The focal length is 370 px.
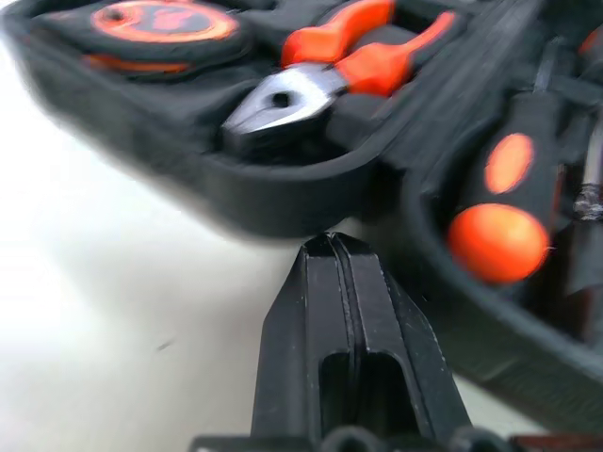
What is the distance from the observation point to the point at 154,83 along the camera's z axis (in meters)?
0.109

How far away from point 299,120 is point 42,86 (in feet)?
0.261

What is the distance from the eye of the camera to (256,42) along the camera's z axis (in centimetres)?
13.2

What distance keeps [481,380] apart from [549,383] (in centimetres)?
1.4

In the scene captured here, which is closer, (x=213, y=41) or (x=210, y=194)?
(x=210, y=194)

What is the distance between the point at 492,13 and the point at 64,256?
17.6cm

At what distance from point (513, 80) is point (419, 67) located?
4.0 centimetres

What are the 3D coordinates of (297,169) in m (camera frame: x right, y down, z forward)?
(-0.001, -0.012, 0.078)

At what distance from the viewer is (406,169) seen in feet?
0.274

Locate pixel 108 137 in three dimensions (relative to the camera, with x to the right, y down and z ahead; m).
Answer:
(-0.056, -0.026, 0.108)

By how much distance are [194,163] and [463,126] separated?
7.1 cm

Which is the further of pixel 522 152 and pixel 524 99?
pixel 524 99

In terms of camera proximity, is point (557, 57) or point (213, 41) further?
point (557, 57)

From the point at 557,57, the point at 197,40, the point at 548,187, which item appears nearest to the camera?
the point at 548,187

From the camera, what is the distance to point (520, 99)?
127 mm

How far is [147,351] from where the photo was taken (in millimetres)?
86

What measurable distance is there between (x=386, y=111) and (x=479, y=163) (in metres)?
0.028

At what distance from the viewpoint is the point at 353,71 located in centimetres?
11.5

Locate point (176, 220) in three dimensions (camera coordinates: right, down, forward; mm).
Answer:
(-37, -2, 110)

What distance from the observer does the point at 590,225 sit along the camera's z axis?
9.9cm

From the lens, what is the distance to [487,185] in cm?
8.8

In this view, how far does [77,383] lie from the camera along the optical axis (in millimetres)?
80

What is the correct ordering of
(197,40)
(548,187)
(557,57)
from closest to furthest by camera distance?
1. (548,187)
2. (197,40)
3. (557,57)
